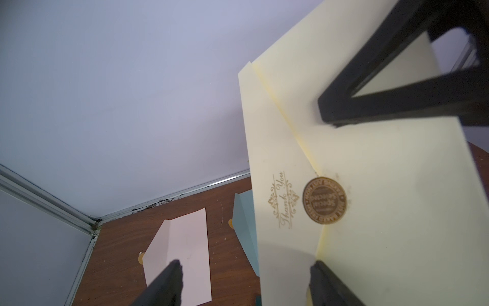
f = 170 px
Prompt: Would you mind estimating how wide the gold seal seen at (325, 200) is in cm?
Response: 2.3 cm.

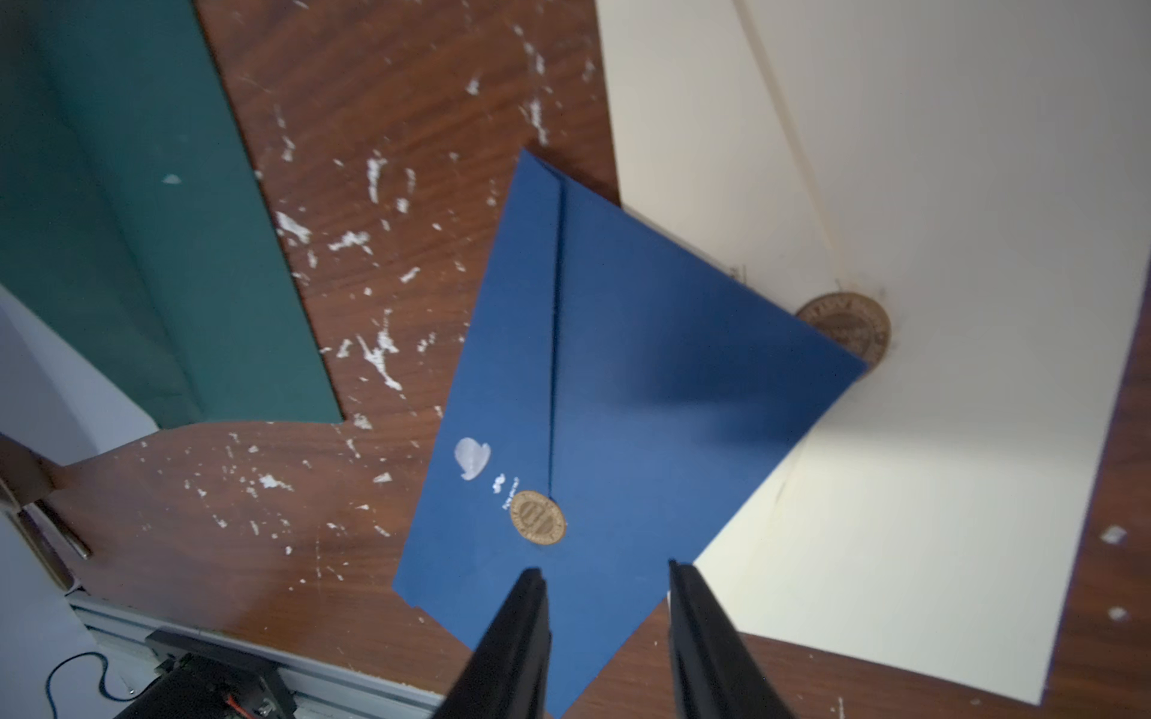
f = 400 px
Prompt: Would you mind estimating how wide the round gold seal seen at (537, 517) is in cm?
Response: 2.5 cm.

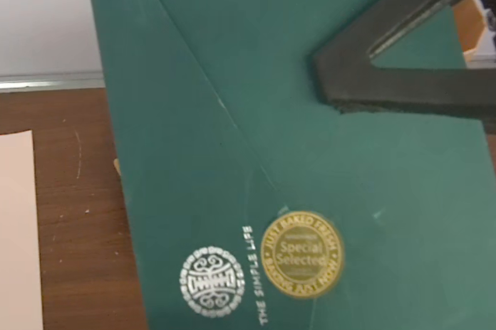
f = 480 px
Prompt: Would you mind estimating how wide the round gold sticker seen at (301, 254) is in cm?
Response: 2.6 cm.

